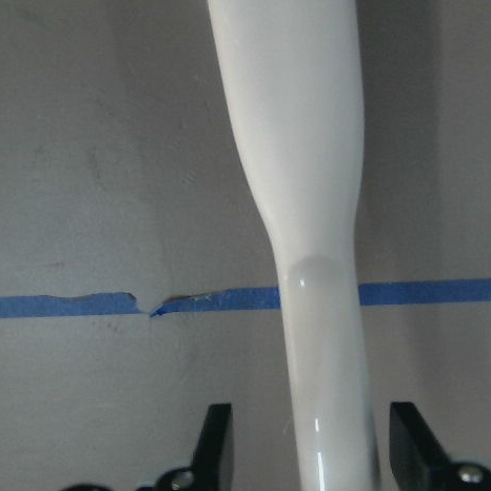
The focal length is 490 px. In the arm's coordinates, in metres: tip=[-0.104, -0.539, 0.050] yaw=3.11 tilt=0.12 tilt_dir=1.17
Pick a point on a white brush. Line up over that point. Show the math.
White brush: pixel (288, 53)
Going straight down, the gripper lands at: (311, 430)
Error right in the image ≈ -0.006 m
Error up in the image ≈ 0.117 m
Image right, in the arm's axes = (cos(yaw), sin(yaw)) = (cos(3.11), sin(3.11)) = (-1.000, 0.032)
Image up, in the arm's axes = (-sin(yaw), cos(yaw)) = (-0.032, -1.000)
Move = error right × image right + error up × image up = -0.006 × (-1.000, 0.032) + 0.117 × (-0.032, -1.000) = (0.002, -0.117) m
Goal = tip + move = (-0.104, -0.539) + (0.002, -0.117) = (-0.102, -0.656) m
Distance to move = √(0.002² + (-0.117)²) = 0.117 m
Already lined up (within 0.02 m)? 0.117 ≥ 0.02, so no
